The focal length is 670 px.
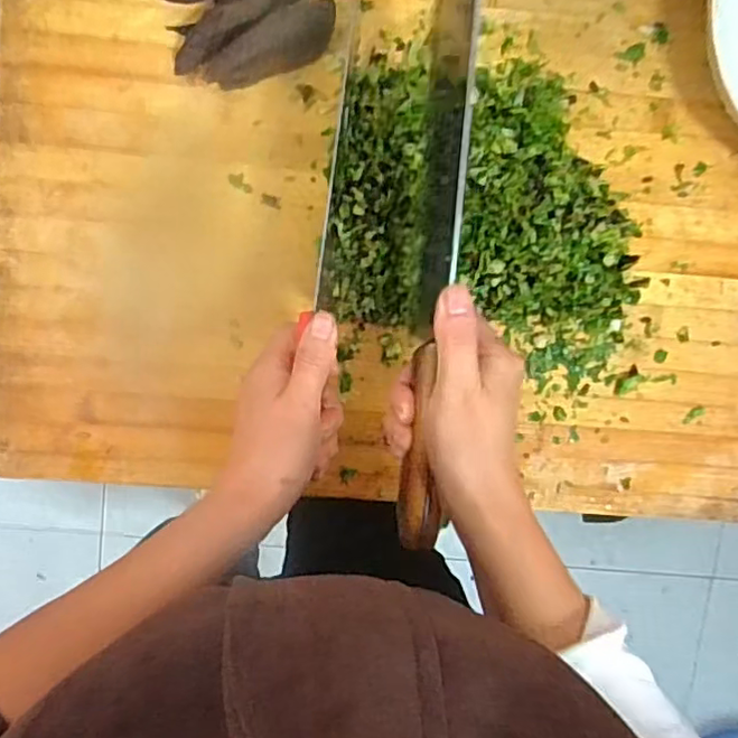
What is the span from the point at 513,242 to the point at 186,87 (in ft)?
0.73

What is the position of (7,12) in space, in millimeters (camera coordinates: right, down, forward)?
(-220, -212, 390)

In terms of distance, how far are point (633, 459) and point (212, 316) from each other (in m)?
0.31

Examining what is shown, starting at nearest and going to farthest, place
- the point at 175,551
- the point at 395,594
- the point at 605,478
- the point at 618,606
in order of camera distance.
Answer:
the point at 395,594, the point at 175,551, the point at 605,478, the point at 618,606

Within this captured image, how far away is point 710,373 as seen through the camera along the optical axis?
50.8 cm

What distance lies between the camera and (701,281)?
0.50 meters

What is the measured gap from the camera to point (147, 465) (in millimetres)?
425

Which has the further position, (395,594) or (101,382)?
(101,382)

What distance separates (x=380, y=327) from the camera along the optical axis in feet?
1.49

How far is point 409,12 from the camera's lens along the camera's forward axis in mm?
446

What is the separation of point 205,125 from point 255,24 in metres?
0.06

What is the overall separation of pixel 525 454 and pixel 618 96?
23.8 cm

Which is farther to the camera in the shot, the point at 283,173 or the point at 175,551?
the point at 283,173

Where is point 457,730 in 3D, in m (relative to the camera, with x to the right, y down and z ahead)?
(0.023, 0.102, 0.186)

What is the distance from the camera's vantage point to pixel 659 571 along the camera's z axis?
134.1 cm

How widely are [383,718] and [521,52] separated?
419 mm

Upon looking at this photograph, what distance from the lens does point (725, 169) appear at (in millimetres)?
498

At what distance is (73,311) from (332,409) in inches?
7.07

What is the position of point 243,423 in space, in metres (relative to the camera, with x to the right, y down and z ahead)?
(-0.070, 0.031, 0.353)

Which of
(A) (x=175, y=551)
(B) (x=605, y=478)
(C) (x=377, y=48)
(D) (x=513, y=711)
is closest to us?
(D) (x=513, y=711)

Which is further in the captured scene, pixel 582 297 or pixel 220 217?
pixel 582 297

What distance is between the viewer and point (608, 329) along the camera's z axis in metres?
0.49

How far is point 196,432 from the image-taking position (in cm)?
43.5
